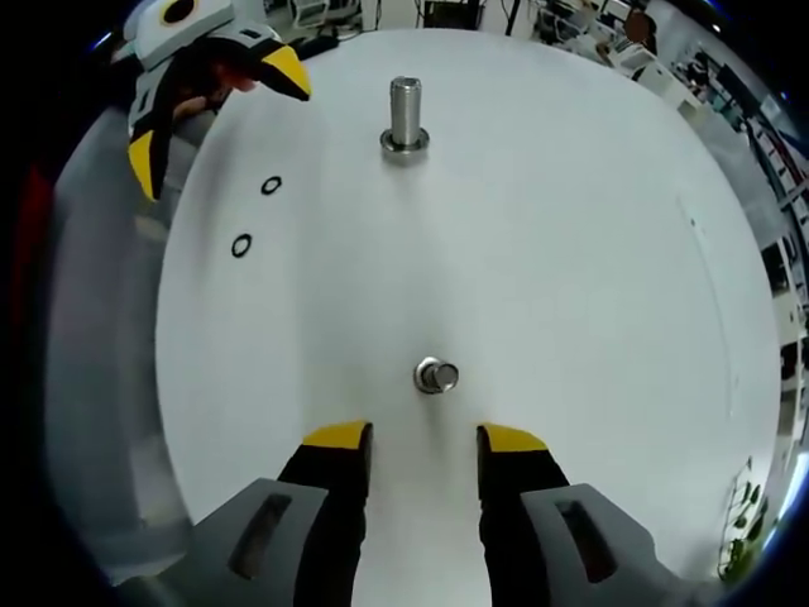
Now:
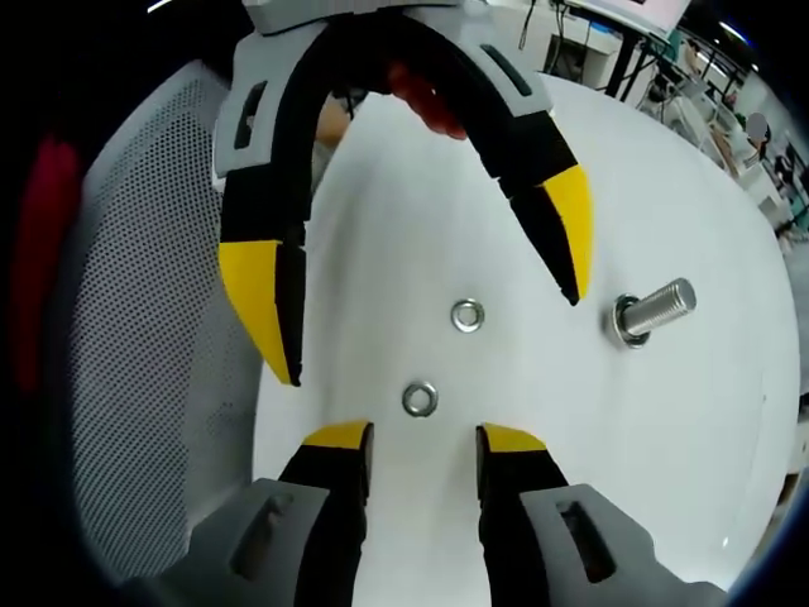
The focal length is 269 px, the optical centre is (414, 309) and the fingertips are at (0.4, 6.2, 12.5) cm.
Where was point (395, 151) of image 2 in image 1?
[248, 116]
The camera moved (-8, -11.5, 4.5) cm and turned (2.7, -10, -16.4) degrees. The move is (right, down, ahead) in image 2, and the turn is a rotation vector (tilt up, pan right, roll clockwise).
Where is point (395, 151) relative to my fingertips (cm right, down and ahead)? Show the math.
Match in image 1: (248, 116)
Lens distortion: too large to triangulate
Depth by eye: about 20.1 cm
Right of the camera: about -1.7 cm
Down from the camera: about -13.5 cm
Offset = (right, down, depth) - fingertips = (-1.7, -13.5, 20.1) - (0.4, 6.2, 12.5) = (-2.1, -19.7, 7.6) cm
If I closed now, would that point be between the fingertips? no
